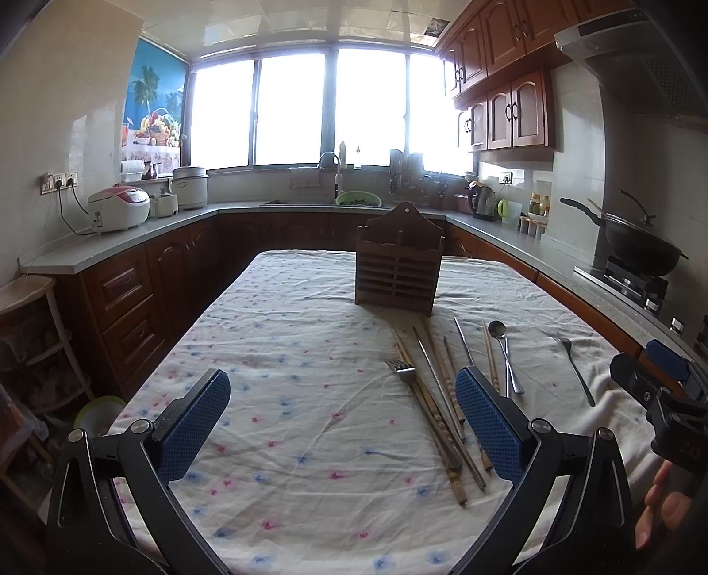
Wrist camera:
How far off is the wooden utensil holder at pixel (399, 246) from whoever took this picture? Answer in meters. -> 0.44 meters
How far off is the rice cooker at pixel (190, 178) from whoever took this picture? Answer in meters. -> 1.50 meters
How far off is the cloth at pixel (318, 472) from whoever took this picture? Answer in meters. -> 0.19 meters
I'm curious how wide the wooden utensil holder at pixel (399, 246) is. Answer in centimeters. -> 14 centimeters
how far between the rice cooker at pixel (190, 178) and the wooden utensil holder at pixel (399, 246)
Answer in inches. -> 66 inches
